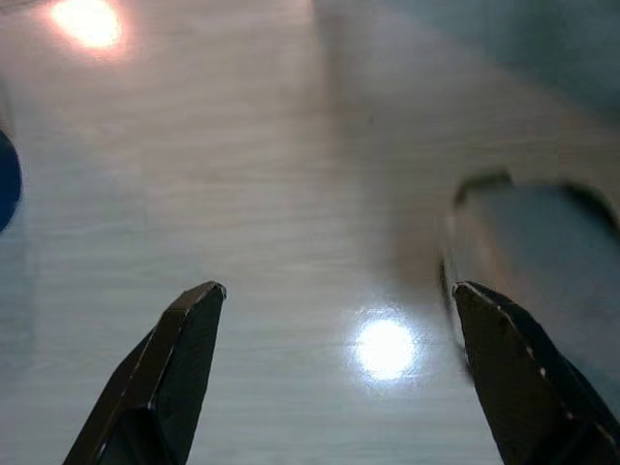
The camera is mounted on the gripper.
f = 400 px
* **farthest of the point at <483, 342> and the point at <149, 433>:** the point at <483, 342>
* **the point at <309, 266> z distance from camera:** 56.2 cm
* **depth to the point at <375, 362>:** 56.2 cm
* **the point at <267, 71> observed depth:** 55.9 cm
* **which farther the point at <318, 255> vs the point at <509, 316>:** the point at <318, 255>
